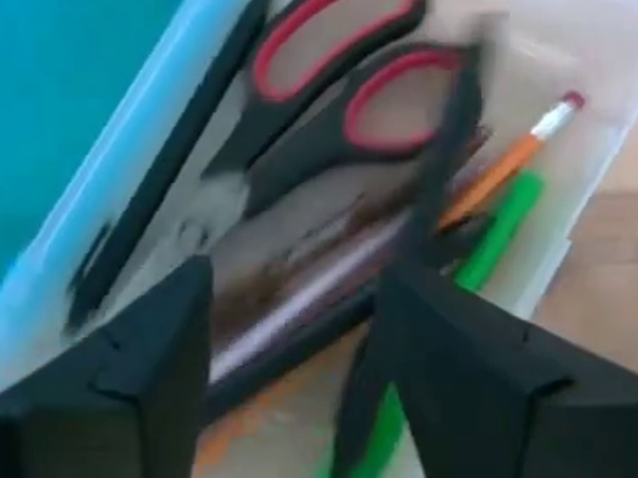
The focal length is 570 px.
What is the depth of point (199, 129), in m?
0.204
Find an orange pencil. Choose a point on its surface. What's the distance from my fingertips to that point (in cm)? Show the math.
Where the fingertips would meet: at (310, 288), depth ≈ 10.9 cm
Orange pencil: at (528, 144), depth ≈ 18.2 cm
Ahead = object depth − fingertip depth = 18.2 − 10.9 = 7.3 cm
Right of the fingertips ≈ 7.7 cm
Down from the fingertips ≈ -3.3 cm
Distance = √(ahead² + right² + down²) = √(7.3² + 7.7² + (-3.3)²) = 11.1 cm
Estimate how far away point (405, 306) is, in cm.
9.1
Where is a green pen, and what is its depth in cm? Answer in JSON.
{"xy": [524, 192], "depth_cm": 18.0}
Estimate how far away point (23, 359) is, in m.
0.209
